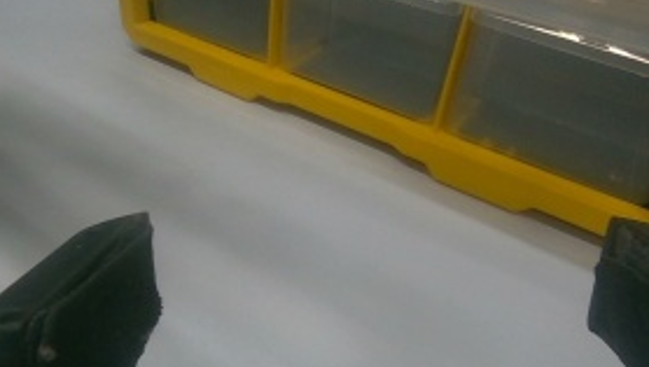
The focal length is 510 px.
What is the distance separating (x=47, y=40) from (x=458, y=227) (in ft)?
1.143

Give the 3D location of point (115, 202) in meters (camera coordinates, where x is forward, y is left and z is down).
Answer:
(0.257, 0.106, 0.010)

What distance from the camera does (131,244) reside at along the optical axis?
0.081 m

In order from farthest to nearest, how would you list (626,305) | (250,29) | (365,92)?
(250,29) → (365,92) → (626,305)

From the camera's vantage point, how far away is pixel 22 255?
0.721 ft

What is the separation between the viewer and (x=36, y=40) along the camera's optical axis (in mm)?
403

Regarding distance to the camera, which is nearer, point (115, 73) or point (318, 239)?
point (318, 239)

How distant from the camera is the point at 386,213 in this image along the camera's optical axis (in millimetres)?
272

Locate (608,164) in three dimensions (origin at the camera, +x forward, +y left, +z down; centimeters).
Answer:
(25.8, -14.4, -0.9)

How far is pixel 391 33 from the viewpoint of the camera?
0.289m

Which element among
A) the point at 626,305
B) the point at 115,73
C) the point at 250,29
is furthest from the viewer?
the point at 115,73

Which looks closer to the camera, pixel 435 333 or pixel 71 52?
pixel 435 333

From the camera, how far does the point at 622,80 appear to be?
0.771 feet

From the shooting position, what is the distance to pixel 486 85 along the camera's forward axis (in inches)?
10.73

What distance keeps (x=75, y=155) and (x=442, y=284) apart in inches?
8.29

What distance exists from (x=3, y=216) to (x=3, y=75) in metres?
0.158

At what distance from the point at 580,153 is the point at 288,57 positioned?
0.608ft

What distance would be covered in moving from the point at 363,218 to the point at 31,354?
0.705 feet

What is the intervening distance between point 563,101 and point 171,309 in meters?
0.210

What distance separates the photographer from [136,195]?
0.863 feet

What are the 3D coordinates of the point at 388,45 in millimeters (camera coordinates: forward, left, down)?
(294, -37, -78)

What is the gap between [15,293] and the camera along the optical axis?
66mm
